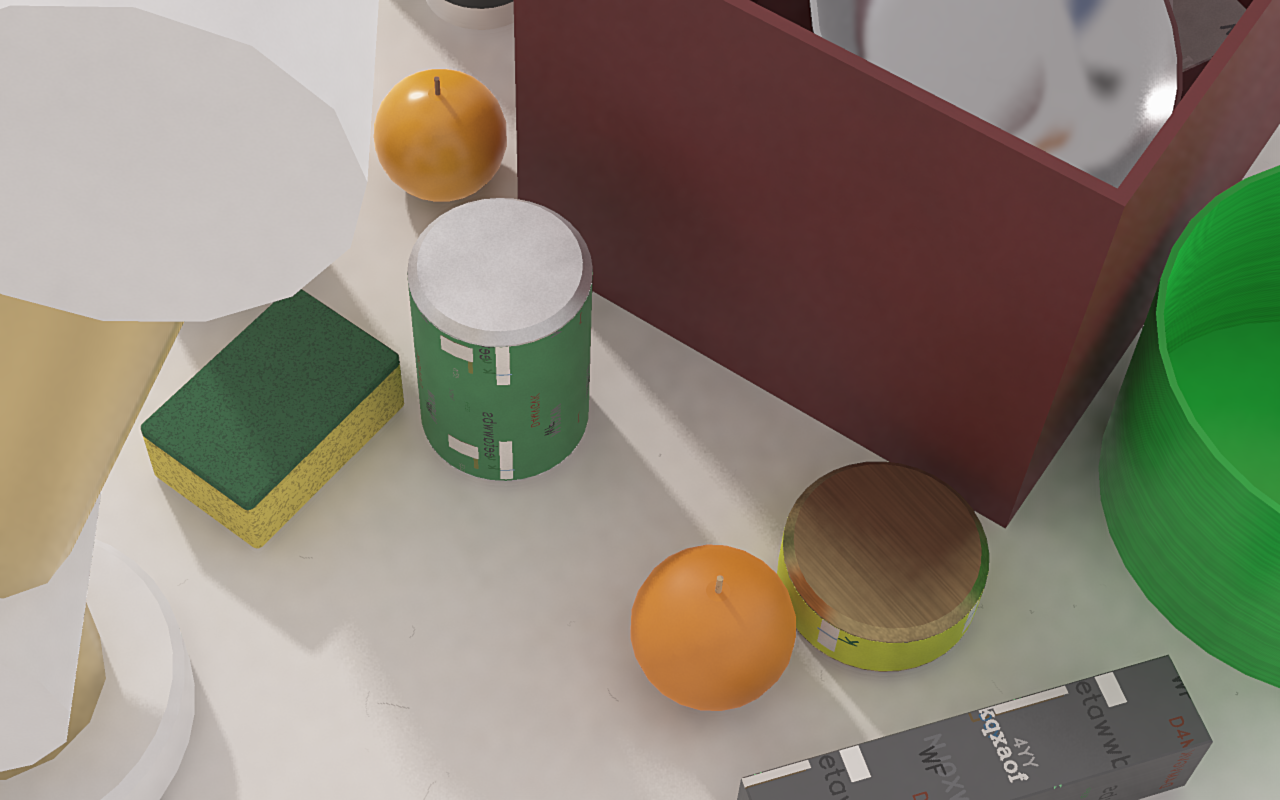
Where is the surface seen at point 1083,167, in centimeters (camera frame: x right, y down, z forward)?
(19.5, -10.2, 89.7)

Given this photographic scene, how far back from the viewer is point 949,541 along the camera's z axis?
2.738ft

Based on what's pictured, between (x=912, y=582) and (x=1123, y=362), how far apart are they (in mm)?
179

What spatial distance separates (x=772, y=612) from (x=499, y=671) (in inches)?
4.73

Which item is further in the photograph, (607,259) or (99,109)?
(607,259)

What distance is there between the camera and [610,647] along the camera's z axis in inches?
33.12

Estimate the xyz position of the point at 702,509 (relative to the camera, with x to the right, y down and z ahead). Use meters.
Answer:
(0.027, 0.047, 0.880)

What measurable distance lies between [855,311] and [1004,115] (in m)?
0.139

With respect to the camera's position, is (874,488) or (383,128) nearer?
(874,488)

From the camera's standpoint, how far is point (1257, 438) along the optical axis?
906mm

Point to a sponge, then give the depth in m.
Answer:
(274,416), 0.852 m

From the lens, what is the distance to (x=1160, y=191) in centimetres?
75.7

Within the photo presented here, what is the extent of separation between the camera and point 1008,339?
786 millimetres

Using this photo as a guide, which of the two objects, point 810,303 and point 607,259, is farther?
point 607,259

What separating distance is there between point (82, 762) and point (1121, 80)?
1.744ft

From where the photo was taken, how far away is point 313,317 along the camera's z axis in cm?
88.1

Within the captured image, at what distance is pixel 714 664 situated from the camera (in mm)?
783

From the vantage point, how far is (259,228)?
0.464m
